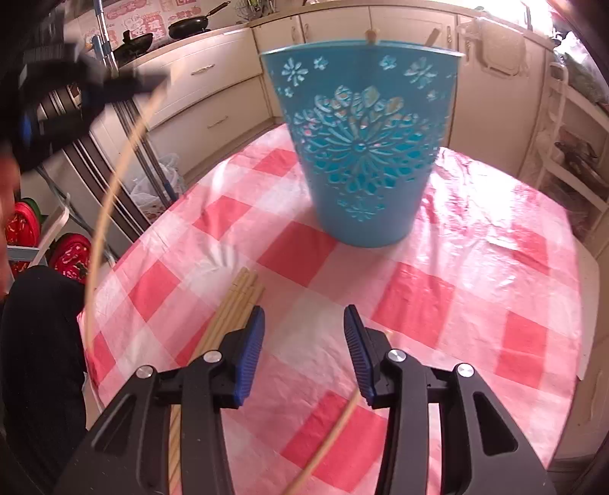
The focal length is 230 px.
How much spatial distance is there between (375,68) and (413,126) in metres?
0.040

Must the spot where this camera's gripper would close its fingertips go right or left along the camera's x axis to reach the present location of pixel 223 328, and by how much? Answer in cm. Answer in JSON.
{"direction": "left", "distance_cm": 6.4}

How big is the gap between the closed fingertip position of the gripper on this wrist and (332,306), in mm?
46

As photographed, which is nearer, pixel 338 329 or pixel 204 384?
pixel 204 384

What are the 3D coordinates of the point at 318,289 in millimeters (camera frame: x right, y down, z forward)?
(11, 27, 182)

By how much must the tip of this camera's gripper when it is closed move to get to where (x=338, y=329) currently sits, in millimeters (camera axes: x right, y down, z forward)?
(23, 17, 30)

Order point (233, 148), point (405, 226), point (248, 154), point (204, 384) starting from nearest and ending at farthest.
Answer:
point (204, 384), point (405, 226), point (248, 154), point (233, 148)

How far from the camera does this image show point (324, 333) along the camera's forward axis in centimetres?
16.0

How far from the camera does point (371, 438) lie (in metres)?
0.108

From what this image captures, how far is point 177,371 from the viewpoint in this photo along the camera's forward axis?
73 millimetres

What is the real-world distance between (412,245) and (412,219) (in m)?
0.023

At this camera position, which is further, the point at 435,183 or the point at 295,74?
the point at 435,183

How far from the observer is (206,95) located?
0.926m

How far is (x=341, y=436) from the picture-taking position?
0.369ft

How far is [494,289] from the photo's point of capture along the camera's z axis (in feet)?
0.486

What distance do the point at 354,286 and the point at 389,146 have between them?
0.107 meters

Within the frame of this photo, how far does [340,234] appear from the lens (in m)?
0.198

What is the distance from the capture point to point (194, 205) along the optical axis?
0.276 metres

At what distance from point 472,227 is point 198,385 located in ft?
0.811

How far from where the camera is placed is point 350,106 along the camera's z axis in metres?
0.097

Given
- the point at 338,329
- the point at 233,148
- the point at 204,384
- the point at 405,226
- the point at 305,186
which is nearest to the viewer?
the point at 204,384

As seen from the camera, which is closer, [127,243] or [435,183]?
[435,183]

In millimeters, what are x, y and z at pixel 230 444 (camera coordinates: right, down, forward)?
(-51, 129, 115)

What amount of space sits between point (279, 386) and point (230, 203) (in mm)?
208

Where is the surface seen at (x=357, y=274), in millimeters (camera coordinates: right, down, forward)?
(42, 16, 184)

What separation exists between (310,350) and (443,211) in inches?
7.27

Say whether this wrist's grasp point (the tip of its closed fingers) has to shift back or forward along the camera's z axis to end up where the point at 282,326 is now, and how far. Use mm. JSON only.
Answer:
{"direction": "forward", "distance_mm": 38}
